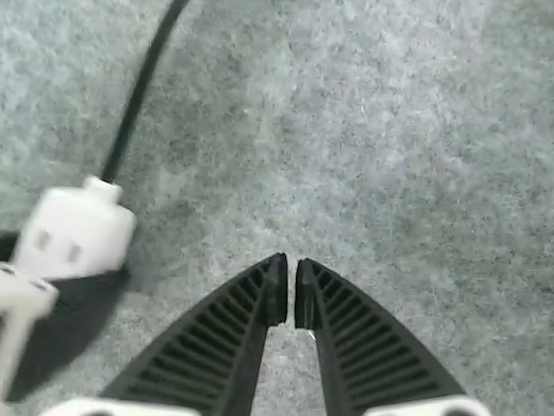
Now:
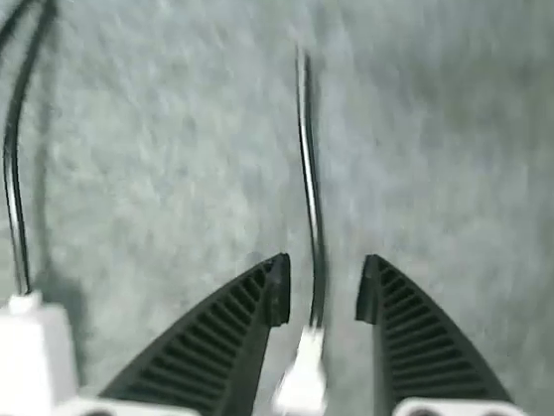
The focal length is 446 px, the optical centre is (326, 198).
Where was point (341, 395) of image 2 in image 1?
hidden
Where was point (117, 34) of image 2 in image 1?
out of view
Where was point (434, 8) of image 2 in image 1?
out of view
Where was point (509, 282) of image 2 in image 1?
[553, 208]
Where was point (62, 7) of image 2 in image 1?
out of view
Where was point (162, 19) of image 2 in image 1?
out of view
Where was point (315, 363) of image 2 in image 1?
hidden
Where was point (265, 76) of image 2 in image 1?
out of view
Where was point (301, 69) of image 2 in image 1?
out of view
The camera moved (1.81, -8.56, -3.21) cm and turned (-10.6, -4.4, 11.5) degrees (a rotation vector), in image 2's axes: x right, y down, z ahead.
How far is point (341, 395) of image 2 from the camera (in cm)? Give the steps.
Match in image 1: hidden, so can't triangulate
Estimated depth ≈ 21.4 cm
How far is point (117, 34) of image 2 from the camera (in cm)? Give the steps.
Match in image 1: out of view, so can't triangulate
Estimated depth ≈ 18.9 cm
